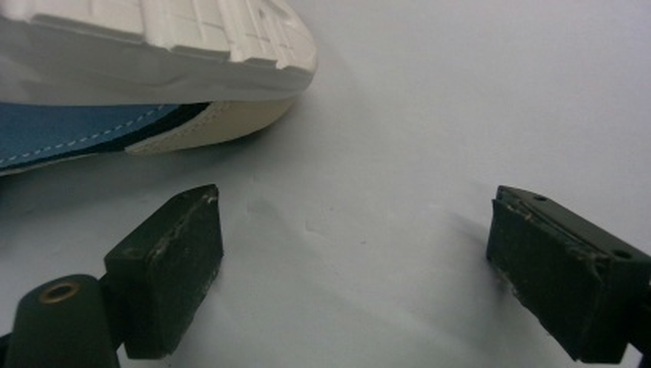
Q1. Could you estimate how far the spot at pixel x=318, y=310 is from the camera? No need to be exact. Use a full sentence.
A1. The spot at pixel x=318, y=310 sits 10 centimetres from the camera.

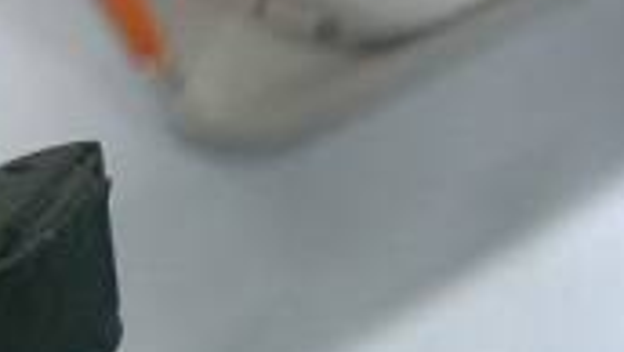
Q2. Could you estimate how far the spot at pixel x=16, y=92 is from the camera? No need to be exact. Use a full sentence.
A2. The spot at pixel x=16, y=92 sits 21 centimetres from the camera.

